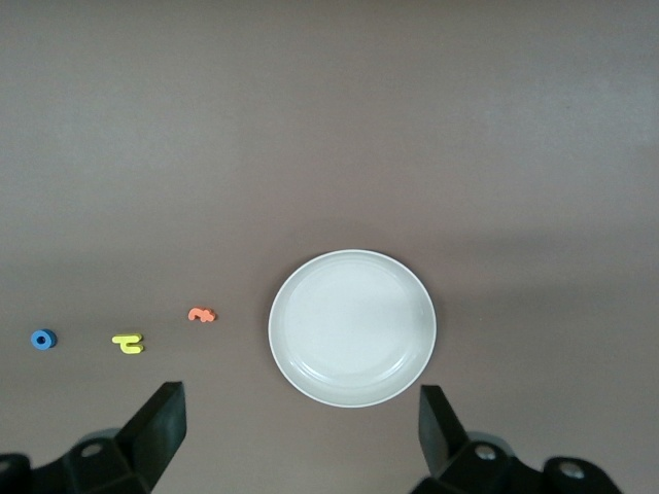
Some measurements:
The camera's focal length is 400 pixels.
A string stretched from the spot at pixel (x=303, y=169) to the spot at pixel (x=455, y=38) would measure 222 mm.
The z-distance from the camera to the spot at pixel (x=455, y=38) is 437 mm.
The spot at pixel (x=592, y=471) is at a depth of 94 mm.
